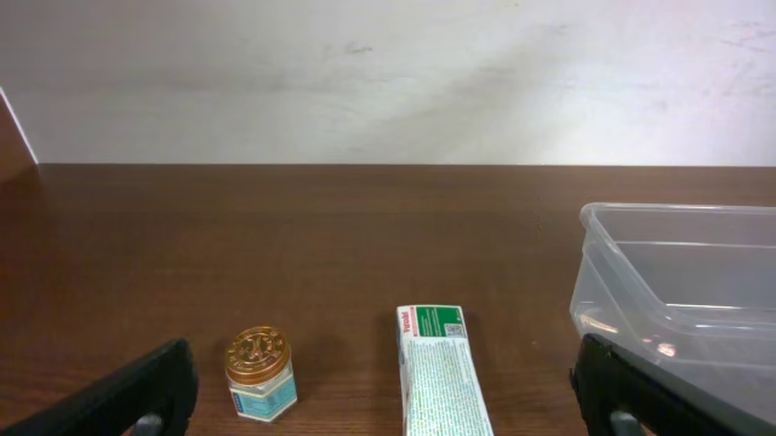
If the image is split into two equal columns numbered 0 and 1 from the left, which holds the jar, column 1 or column 0?
Options: column 1 | column 0
Answer: column 0
Could a small rightward step, from the camera's view, help line the gripper up with the jar?
Options: no | yes
Answer: no
To fix the centring error on the container located at 674,291, should the camera be rotated left or right?
Options: right | left
Answer: right
